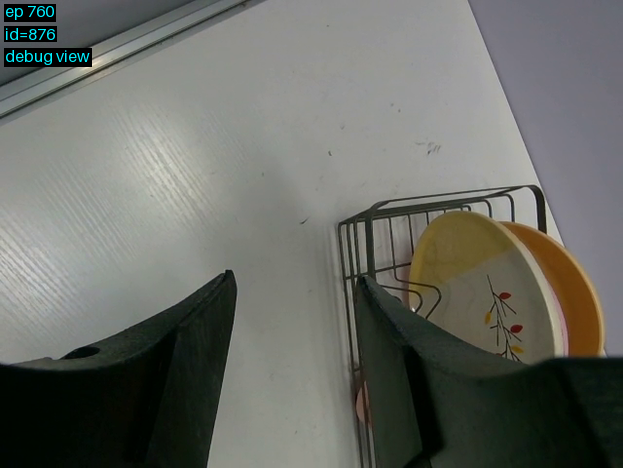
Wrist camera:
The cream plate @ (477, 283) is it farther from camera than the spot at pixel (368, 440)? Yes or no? no
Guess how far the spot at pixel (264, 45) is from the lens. Estimated at 40.6 cm.
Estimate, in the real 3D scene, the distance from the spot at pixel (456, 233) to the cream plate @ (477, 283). My estimate is 5.2 cm.
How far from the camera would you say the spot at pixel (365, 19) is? Approximately 46.1 cm.
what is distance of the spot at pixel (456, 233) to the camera Its depth is about 37.5 cm.
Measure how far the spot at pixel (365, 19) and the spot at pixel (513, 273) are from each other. approx 34.5 cm
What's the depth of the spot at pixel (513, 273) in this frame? 31.7 cm.
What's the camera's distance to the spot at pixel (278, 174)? Depth: 41.8 cm.
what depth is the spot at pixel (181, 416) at The spot at pixel (181, 416) sits about 9.0 cm away.
